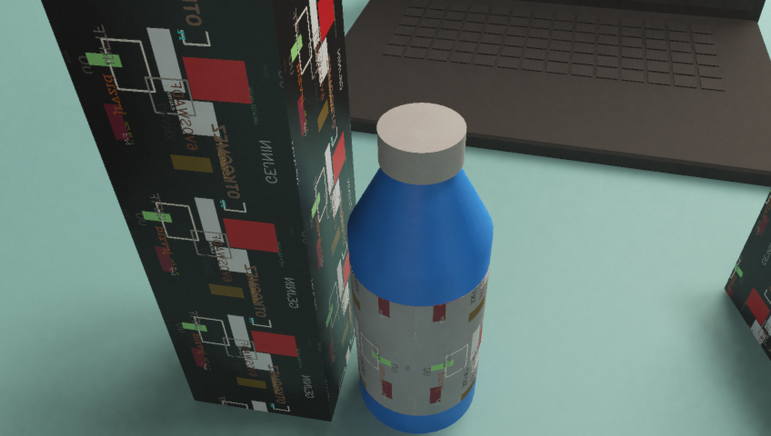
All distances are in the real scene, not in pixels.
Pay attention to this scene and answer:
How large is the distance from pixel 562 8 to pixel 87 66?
499 millimetres

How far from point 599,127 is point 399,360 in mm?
268

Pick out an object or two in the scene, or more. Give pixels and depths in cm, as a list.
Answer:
- bottle (419, 272): 22.7 cm

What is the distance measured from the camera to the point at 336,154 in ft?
0.84

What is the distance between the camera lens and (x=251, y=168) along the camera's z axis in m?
0.21

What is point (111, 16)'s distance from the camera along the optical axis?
0.18 metres

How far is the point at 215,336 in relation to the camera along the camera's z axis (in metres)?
0.27

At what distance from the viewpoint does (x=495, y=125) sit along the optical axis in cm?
45.8

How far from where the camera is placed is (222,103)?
19.2cm

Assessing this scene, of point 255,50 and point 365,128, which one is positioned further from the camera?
point 365,128

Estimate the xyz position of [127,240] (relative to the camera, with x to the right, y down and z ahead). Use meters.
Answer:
(-0.156, 0.013, 0.396)

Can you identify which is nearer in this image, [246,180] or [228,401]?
[246,180]

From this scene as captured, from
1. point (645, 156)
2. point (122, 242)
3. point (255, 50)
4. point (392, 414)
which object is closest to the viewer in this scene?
point (255, 50)

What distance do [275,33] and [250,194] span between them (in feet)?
0.20

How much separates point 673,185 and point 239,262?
305 millimetres

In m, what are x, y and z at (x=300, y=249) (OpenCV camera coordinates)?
(-0.030, 0.011, 0.227)

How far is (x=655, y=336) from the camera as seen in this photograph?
0.33 m

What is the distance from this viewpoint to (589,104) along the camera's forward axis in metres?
0.48
